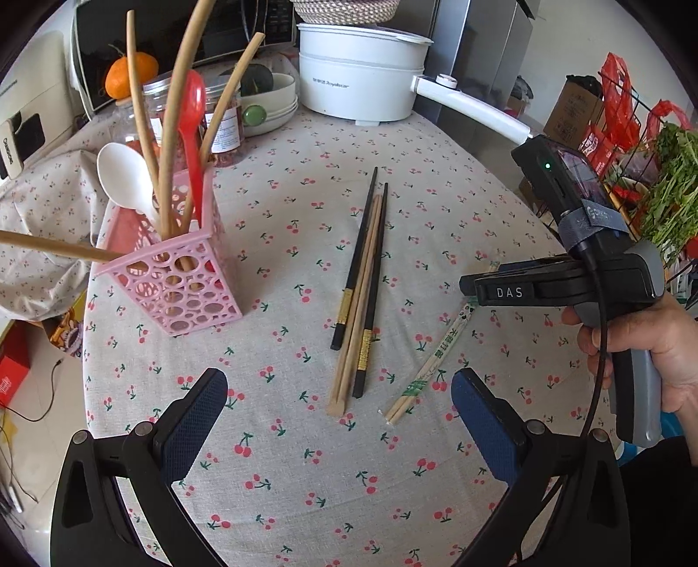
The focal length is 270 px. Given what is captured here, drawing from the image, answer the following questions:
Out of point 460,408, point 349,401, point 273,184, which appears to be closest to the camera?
point 460,408

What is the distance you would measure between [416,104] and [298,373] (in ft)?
2.164

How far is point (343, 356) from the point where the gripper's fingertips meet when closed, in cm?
6.3

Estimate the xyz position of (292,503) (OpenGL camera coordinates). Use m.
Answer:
(-0.033, -0.139, -0.136)

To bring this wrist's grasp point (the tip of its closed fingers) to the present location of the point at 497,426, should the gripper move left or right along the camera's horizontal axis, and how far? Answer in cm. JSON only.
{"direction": "right", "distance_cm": 5.0}

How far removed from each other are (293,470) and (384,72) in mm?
490

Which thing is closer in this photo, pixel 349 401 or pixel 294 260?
pixel 349 401

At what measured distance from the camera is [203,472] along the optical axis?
139 millimetres

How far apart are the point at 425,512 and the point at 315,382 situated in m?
0.130

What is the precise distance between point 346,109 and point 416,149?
0.133 meters

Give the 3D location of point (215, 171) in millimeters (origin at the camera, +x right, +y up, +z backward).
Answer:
(-167, 163, -300)

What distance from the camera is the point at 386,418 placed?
0.570ft

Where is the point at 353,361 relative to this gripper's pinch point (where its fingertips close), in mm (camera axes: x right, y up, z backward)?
(9, -15, -63)

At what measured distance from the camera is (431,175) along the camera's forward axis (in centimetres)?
33.5

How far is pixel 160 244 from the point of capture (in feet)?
0.370

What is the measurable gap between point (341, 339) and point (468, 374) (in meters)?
0.113

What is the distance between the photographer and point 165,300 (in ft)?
0.496

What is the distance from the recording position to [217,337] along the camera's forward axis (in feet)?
0.637

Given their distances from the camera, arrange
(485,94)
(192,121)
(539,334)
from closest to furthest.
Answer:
(192,121) → (539,334) → (485,94)

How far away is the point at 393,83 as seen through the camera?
32.1 centimetres

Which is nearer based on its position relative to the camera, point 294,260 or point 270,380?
point 270,380

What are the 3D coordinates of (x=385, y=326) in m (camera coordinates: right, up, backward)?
(0.036, -0.025, -0.212)

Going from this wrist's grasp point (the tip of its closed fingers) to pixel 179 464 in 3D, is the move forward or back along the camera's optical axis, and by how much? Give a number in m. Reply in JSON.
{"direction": "back", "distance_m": 0.070}

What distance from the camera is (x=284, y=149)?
0.333m

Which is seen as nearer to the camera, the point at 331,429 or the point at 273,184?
the point at 331,429

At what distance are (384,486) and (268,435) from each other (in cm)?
8.7

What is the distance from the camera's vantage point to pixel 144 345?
0.181 meters
